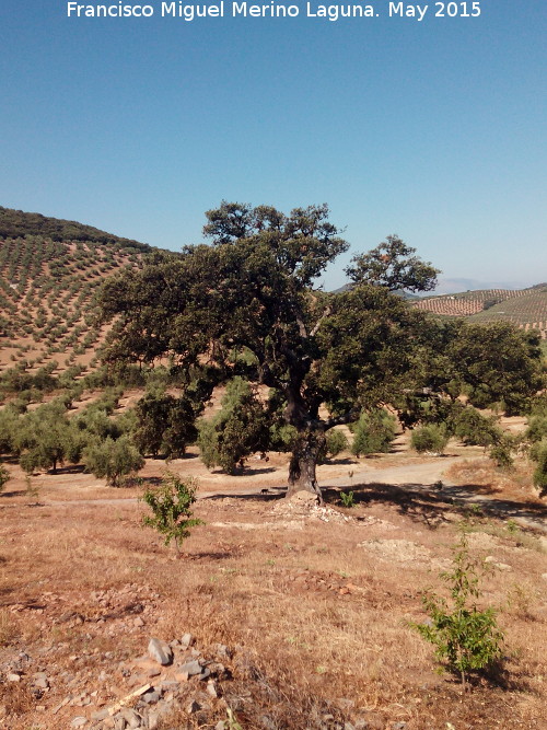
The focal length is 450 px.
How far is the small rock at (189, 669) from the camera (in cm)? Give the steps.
Edge pixels: (179, 673), (202, 665)
True size ≈ 34.2 cm
Size in the image = √((202 - 179)² + (673 - 665)²) = 24 px
Distance = focal length · true size / size in the image = 450 · 34.2 / 24 = 641.3 cm
